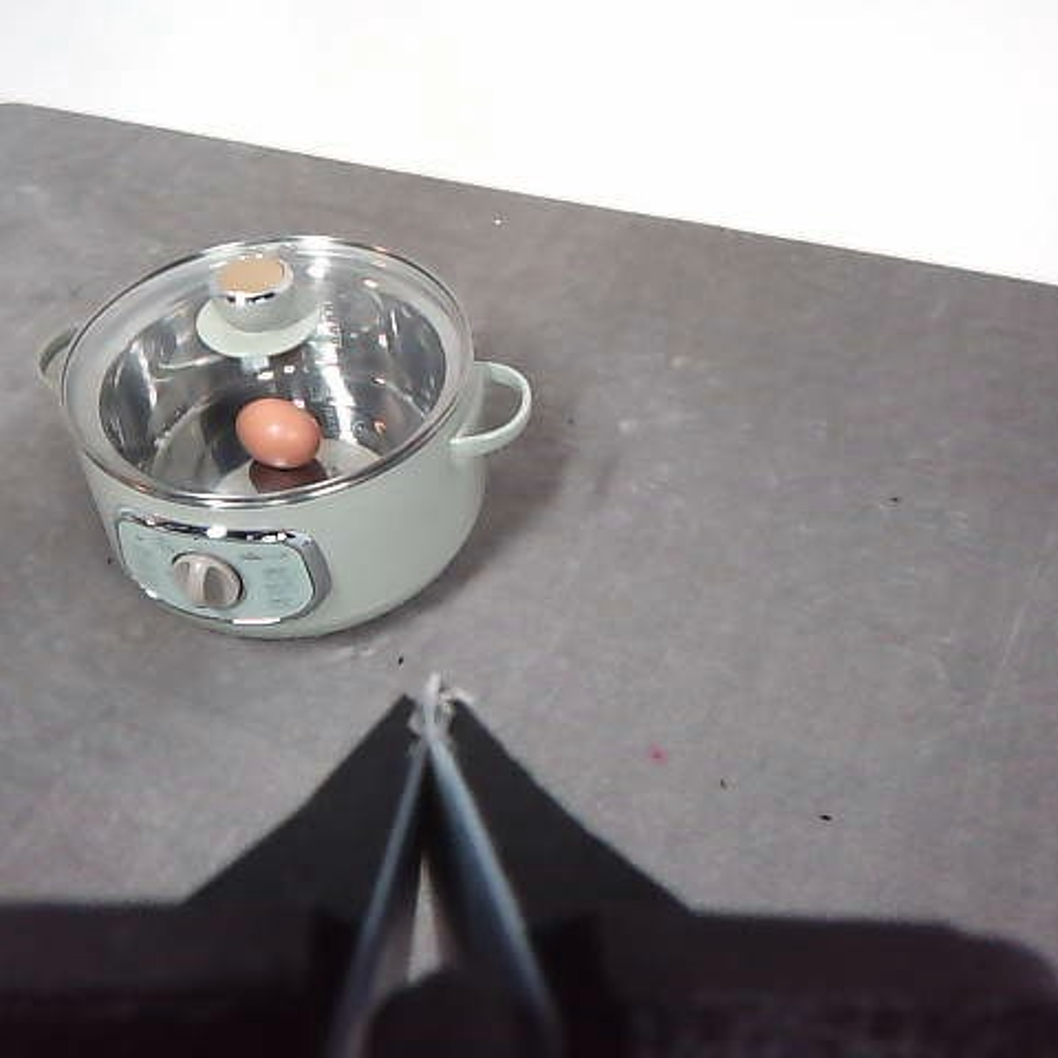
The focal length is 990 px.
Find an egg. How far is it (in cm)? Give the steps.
Pixel: (276, 430)
Edges: (249, 403), (308, 462)
Size in pixels = sqrt((308 - 249)^2 + (462 - 403)^2) = 83 px
Physical size ≈ 5.2 cm
Depth = focal length * physical size / size in pixels = 990 * 5.2 / 83 = 62.0 cm
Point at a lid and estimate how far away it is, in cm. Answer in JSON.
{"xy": [340, 329], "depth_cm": 64.0}
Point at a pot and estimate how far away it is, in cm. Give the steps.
Pixel: (208, 505)
Edges: (100, 510), (473, 358)
Size in pixels = sqrt((473 - 100)^2 + (510 - 358)^2) = 403 px
Physical size ≈ 22.6 cm
Depth = focal length * physical size / size in pixels = 990 * 22.6 / 403 = 55.5 cm
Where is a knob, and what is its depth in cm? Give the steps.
Pixel: (208, 578)
Edges: (177, 580), (241, 580)
Size in pixels = 241 - 177 = 64 px
Physical size ≈ 3.5 cm
Depth = focal length * physical size / size in pixels = 990 * 3.5 / 64 = 54.1 cm
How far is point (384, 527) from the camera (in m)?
0.540
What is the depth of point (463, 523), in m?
0.600
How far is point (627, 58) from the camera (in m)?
0.817
